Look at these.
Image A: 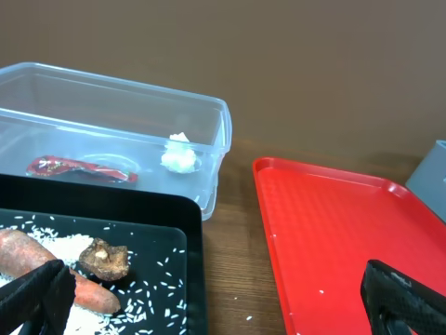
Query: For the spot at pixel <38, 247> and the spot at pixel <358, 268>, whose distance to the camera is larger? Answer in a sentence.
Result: The spot at pixel <358, 268> is further away.
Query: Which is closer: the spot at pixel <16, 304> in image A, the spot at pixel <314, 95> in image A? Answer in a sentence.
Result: Pretty sure it's the spot at pixel <16, 304> in image A.
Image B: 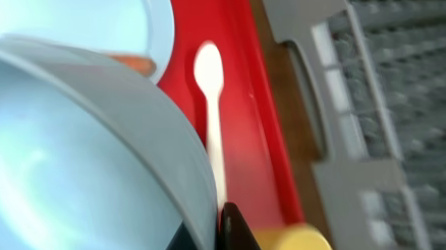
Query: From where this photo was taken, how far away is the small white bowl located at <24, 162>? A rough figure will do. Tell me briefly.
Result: Somewhere near 13 centimetres.
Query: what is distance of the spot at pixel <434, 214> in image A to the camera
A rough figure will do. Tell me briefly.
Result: Around 53 centimetres.
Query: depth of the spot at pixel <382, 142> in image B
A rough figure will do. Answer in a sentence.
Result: I'd estimate 34 centimetres.
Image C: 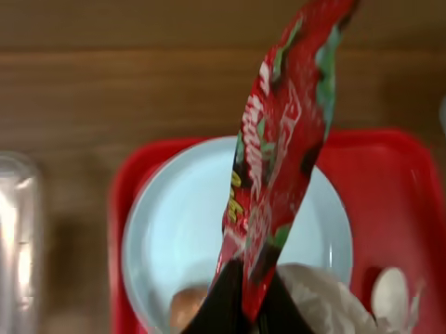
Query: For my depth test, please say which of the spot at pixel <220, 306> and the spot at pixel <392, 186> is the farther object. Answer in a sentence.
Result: The spot at pixel <392, 186> lies farther out.
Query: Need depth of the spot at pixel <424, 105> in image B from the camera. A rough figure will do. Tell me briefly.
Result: Looks like 51 centimetres.
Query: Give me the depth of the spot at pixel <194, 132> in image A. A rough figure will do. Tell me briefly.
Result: Estimated at 50 centimetres.
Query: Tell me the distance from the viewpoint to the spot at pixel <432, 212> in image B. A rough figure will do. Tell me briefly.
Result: About 42 centimetres.
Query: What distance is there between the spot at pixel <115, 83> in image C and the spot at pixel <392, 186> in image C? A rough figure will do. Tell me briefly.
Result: Estimated: 28 centimetres.
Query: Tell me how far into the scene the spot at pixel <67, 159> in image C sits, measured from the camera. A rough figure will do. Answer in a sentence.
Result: It's roughly 28 centimetres from the lens.
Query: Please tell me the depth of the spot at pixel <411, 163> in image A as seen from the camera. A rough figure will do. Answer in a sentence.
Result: That's 67 centimetres.
